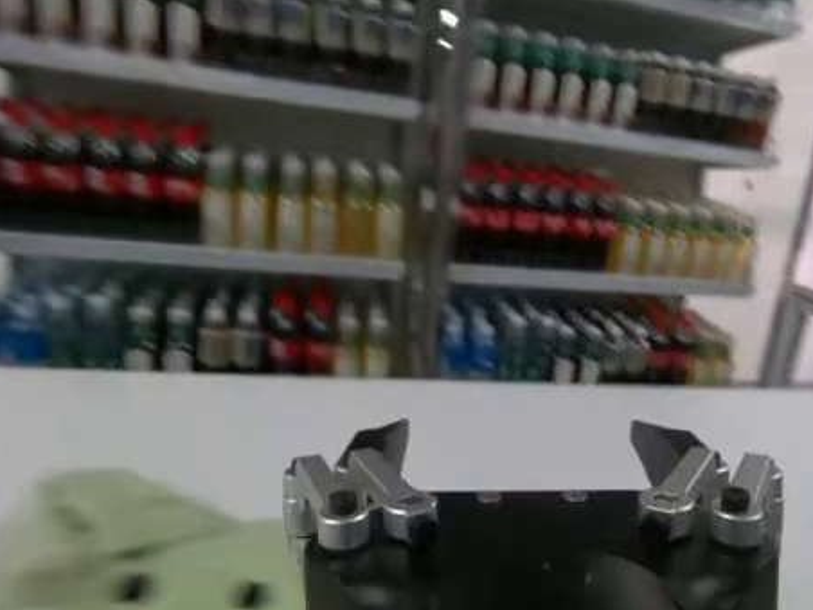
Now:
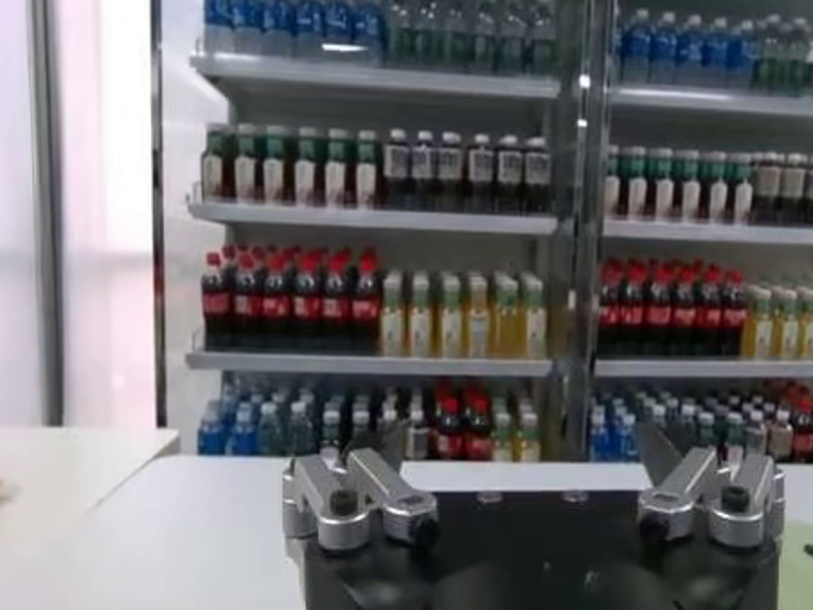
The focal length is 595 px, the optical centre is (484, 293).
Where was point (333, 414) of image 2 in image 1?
[146, 312]
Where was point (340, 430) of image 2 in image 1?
[155, 332]
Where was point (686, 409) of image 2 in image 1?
[547, 321]
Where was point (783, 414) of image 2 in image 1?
[642, 331]
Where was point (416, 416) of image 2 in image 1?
[248, 318]
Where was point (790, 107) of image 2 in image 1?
[681, 5]
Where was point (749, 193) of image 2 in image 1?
[632, 96]
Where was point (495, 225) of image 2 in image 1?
[347, 102]
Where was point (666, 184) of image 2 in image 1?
[545, 75]
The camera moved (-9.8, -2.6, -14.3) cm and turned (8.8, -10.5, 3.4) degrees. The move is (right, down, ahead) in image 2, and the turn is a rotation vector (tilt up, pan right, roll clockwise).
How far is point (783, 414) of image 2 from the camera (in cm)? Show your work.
In image 1: (642, 331)
Lens distortion: small
With the camera's turn undone = (642, 331) rotated by (-8.8, 10.5, -3.4) degrees = (776, 417)
Parallax in x = 776 − 783 = -7 px, too small to triangulate
Estimated depth ≈ 160.8 cm
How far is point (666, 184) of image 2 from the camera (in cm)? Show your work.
In image 1: (545, 75)
Lens distortion: small
With the camera's turn undone = (545, 75) rotated by (-8.8, 10.5, -3.4) degrees = (643, 162)
Parallax in x = 643 − 666 = -23 px
Pixels from centre = 643 − 484 = 159 px
Depth = (focal length × move right − pixels from centre × move ahead) / parallax = (595 × (-9.8) − 159 × (-14.3)) / (-23) = (-5831 − (-2273.7)) / (-23) = -3557.3 / (-23) = 154.7 cm
